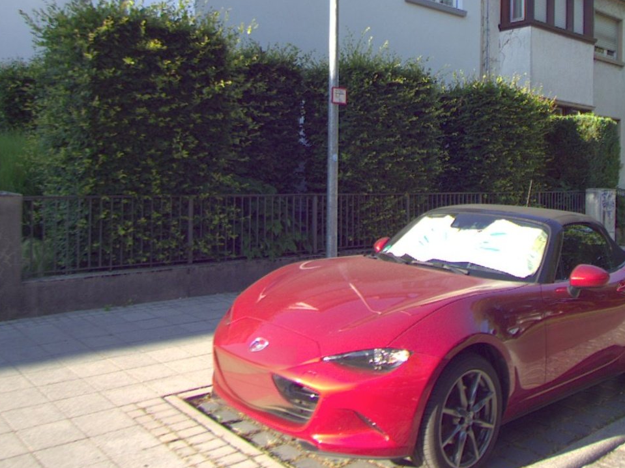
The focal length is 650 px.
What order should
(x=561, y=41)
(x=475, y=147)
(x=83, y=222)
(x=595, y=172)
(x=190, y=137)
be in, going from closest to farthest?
(x=83, y=222)
(x=190, y=137)
(x=475, y=147)
(x=595, y=172)
(x=561, y=41)

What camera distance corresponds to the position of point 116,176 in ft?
21.5

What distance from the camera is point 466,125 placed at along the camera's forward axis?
36.4 ft

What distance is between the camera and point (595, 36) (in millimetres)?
16760

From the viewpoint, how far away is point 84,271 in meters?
6.38

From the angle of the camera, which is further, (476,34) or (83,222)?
(476,34)

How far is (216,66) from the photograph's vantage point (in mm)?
7096

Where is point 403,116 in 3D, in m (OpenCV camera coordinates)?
(1.30, -1.64, 9.25)

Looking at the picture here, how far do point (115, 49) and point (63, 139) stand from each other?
112 centimetres

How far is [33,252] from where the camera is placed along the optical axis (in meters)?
6.10

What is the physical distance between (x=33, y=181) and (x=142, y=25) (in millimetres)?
2537

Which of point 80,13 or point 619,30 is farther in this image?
point 619,30

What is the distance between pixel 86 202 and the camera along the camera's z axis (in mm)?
6496

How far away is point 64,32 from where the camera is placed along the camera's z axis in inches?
251

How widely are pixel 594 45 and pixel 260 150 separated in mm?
12040

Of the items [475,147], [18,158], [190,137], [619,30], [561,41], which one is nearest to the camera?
[190,137]

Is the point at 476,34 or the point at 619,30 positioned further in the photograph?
the point at 619,30

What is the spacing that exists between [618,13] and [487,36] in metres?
7.08

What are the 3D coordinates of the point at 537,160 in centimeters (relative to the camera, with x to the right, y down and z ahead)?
(445, -141, 1277)

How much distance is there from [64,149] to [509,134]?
7.75 metres

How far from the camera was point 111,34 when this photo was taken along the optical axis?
631 centimetres

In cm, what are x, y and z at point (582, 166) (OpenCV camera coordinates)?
(557, -136, 1334)

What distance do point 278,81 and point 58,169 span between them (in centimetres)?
339
